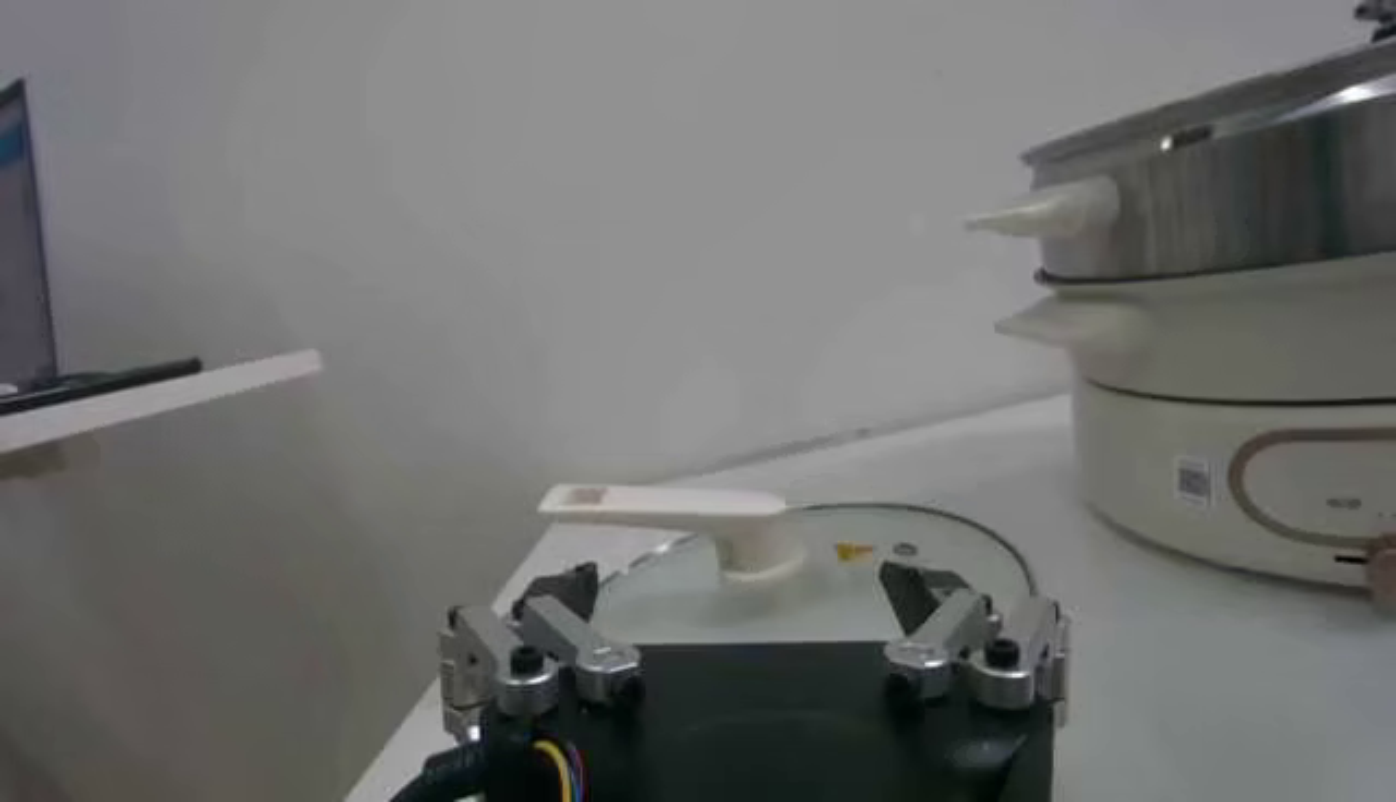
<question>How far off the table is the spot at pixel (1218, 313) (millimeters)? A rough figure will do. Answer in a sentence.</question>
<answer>Relative to the table, the height of the spot at pixel (1218, 313) is 133 millimetres.</answer>
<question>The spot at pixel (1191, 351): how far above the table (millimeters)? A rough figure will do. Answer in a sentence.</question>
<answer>Measured up from the table, the spot at pixel (1191, 351) is at 115 millimetres.</answer>
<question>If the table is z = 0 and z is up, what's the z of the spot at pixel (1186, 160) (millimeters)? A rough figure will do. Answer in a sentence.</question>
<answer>Measured up from the table, the spot at pixel (1186, 160) is at 197 millimetres.</answer>
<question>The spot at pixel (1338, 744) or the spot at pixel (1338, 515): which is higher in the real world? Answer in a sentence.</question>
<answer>Of the spot at pixel (1338, 744) and the spot at pixel (1338, 515), the spot at pixel (1338, 515) is higher.</answer>
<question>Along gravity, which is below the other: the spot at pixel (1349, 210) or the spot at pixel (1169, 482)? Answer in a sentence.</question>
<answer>Of the spot at pixel (1349, 210) and the spot at pixel (1169, 482), the spot at pixel (1169, 482) is lower.</answer>
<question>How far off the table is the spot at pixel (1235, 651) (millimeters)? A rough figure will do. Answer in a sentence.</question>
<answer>Measured up from the table, the spot at pixel (1235, 651) is at 0 millimetres.</answer>
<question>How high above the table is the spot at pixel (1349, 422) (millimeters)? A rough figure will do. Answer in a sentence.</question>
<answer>Measured up from the table, the spot at pixel (1349, 422) is at 85 millimetres.</answer>
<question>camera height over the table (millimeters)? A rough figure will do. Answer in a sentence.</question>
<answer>The camera is 202 millimetres above the table.</answer>
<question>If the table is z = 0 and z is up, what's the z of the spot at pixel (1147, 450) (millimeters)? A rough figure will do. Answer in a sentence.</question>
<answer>Measured up from the table, the spot at pixel (1147, 450) is at 63 millimetres.</answer>
